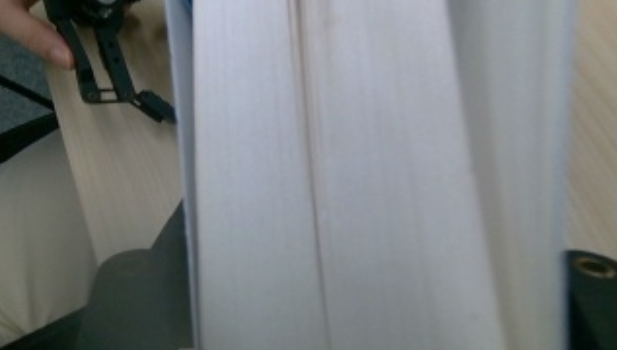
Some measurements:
Seen from the camera, the point at (32, 43) lies further off than the point at (273, 273) by about 19.2cm.
Seen from the camera, the point at (559, 199) lies further off than the point at (329, 345) by about 22.1cm.
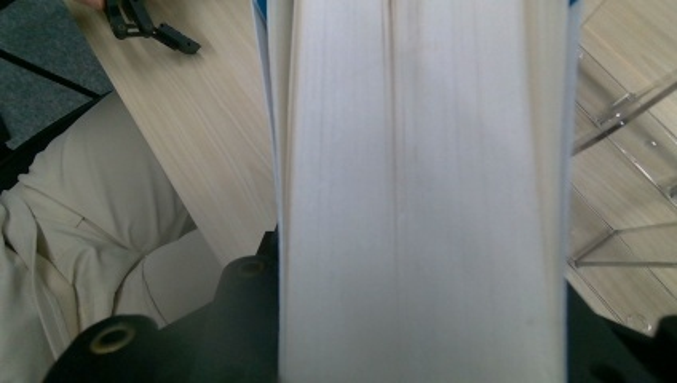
Seen from the camera, the point at (626, 160) lies further off than the point at (181, 348) by about 23.6cm.
Seen from the camera, the point at (40, 85) lies further off than the pages near (414, 192) by about 109.3cm.
